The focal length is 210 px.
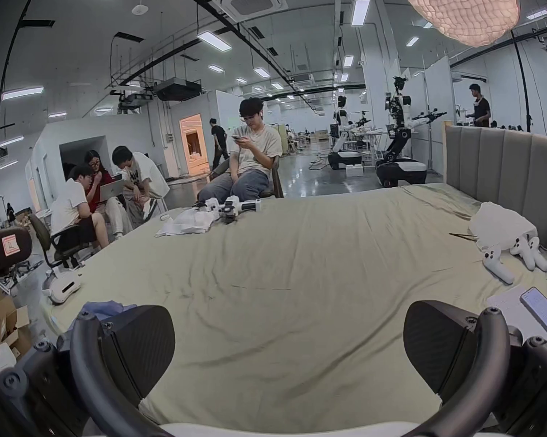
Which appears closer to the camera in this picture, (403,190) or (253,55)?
(403,190)

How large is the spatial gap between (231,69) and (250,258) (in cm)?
853.4

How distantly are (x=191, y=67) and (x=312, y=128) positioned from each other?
17.378ft

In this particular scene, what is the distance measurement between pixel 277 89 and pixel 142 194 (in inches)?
285.51

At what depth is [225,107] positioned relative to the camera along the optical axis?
272.89 inches

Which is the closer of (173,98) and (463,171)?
(463,171)

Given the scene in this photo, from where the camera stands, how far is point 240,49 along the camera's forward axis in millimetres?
5548

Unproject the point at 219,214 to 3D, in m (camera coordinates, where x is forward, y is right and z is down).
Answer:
(1.104, -0.294, -0.019)

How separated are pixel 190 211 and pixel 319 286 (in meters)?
0.875

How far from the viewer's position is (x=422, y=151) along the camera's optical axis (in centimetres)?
305.9

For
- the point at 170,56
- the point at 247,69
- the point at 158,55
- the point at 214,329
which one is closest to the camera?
the point at 214,329

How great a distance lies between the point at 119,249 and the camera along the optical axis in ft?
3.038

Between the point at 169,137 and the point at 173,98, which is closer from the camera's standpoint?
the point at 173,98

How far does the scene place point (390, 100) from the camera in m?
2.155

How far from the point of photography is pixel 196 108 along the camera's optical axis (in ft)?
22.334

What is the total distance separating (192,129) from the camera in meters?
7.212

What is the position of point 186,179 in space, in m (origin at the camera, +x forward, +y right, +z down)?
(6.750, -3.067, -1.295)

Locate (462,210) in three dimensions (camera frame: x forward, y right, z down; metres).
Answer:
(0.626, 0.789, -0.019)

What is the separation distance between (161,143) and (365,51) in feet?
25.472

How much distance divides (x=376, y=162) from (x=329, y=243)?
2.527 metres

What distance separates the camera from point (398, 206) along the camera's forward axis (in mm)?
821

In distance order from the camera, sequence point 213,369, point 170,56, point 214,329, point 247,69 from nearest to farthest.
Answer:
point 213,369, point 214,329, point 170,56, point 247,69

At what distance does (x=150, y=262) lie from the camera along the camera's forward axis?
757mm
